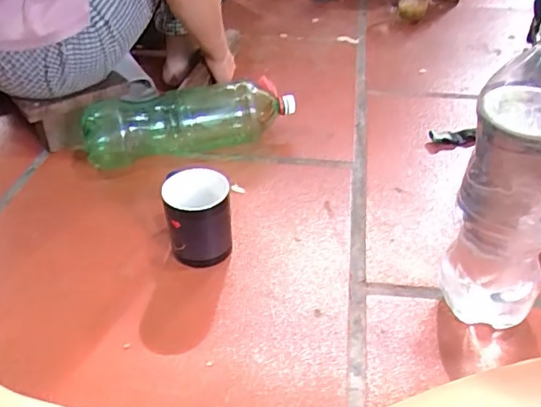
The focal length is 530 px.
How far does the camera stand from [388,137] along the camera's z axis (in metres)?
0.976

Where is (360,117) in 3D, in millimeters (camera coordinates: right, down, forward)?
(170, -163, 1007)

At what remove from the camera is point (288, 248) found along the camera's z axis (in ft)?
2.323

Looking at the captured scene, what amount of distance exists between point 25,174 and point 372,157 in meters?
0.577

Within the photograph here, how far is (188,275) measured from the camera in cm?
66.5

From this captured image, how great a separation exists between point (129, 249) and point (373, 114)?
0.572 meters

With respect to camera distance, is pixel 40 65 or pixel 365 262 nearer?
pixel 365 262

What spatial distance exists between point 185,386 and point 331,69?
0.864 meters

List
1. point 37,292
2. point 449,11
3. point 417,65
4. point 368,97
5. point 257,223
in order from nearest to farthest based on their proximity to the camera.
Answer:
1. point 37,292
2. point 257,223
3. point 368,97
4. point 417,65
5. point 449,11

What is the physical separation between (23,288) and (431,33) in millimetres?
1213

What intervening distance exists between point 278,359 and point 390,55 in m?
0.969

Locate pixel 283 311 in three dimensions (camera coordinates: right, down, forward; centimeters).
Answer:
(1.5, 12.6, 62.0)

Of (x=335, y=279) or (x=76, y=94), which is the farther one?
(x=76, y=94)

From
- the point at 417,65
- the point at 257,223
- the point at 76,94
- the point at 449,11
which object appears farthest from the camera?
the point at 449,11

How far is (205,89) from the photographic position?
0.887 m

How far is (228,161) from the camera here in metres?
0.893

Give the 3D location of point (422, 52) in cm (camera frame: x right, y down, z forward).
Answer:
(37.5, -37.3, 131.5)

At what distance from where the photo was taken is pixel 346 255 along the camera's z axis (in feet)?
2.292

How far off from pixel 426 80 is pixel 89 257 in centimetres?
82.8

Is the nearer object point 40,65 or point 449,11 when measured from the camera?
point 40,65

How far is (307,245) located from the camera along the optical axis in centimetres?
71.4

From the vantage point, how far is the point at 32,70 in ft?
2.585

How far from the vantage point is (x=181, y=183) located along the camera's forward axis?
65.7cm
